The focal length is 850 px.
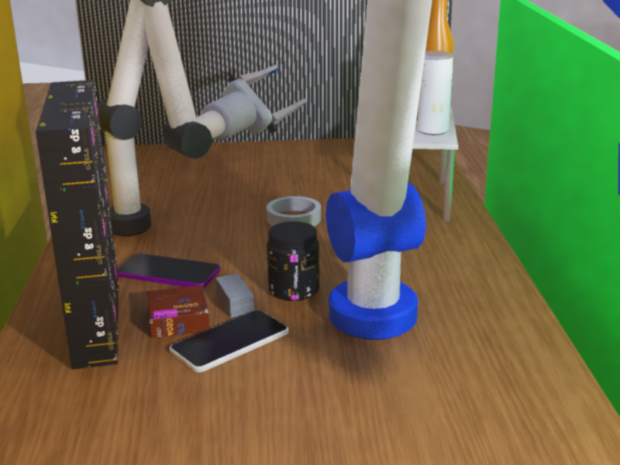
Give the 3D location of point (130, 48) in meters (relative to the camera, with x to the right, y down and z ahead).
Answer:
(-0.281, -0.289, 1.336)

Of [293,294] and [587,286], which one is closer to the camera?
[293,294]

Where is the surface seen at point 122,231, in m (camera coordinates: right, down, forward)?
(-0.314, -0.002, 1.421)

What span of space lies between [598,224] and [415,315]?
1.214ft

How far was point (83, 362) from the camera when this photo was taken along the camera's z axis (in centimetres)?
106.3

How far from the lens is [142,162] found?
1764 mm

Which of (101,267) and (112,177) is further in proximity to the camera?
(112,177)

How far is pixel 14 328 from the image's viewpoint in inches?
45.57

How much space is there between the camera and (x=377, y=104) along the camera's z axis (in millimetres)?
986

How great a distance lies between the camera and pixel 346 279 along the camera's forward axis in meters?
1.277

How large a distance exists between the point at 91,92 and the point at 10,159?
0.709 m

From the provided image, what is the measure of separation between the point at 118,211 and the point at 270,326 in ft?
1.400

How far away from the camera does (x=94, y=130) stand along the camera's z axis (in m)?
1.055

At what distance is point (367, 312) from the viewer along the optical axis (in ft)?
3.659

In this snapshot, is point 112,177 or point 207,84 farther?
point 207,84

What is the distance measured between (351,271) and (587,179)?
0.466m

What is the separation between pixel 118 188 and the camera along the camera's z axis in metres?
1.407

